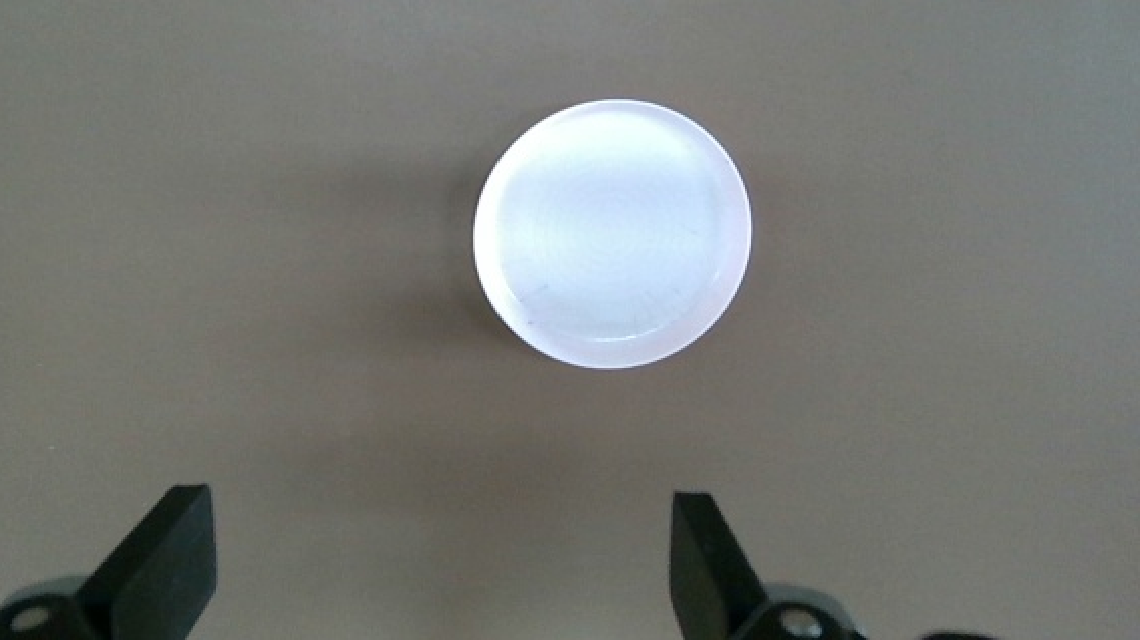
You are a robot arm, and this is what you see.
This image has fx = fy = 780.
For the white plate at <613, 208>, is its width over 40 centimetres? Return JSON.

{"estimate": false}

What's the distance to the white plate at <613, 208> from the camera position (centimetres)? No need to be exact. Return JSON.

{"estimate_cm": 53}

